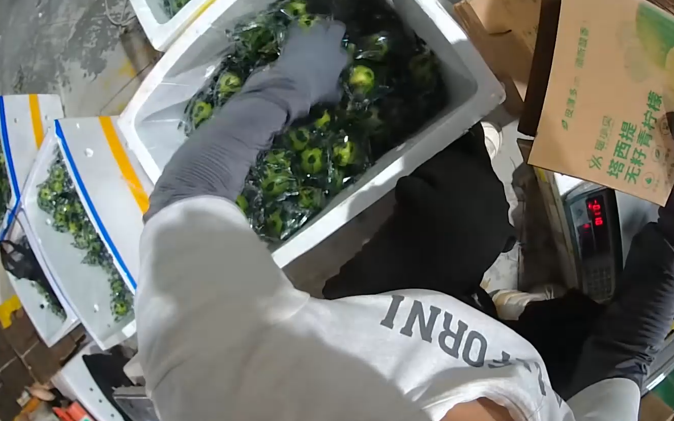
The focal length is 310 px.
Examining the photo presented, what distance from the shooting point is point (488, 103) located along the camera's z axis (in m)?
0.356

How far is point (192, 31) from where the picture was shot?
36.2 cm

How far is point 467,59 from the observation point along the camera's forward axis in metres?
0.342

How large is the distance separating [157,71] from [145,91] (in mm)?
40

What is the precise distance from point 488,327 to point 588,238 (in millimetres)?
465

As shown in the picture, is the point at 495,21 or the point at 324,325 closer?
the point at 324,325

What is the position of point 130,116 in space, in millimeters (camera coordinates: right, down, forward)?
(-341, -144, 413)

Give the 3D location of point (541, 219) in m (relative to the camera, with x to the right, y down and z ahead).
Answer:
(0.501, 0.031, 0.653)

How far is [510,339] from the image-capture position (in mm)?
257

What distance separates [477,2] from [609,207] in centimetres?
48.8

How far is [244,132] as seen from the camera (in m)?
0.307

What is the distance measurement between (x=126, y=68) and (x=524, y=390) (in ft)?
3.508

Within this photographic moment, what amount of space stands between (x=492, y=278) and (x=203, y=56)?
2.618 feet

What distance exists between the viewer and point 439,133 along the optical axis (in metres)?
0.379

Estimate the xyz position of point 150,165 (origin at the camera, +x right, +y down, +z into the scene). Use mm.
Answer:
(-308, -67, 445)

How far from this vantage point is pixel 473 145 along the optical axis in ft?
1.214

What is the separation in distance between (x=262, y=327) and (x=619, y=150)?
0.313 metres

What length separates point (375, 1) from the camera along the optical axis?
1.396 feet

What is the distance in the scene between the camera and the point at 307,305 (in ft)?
0.715
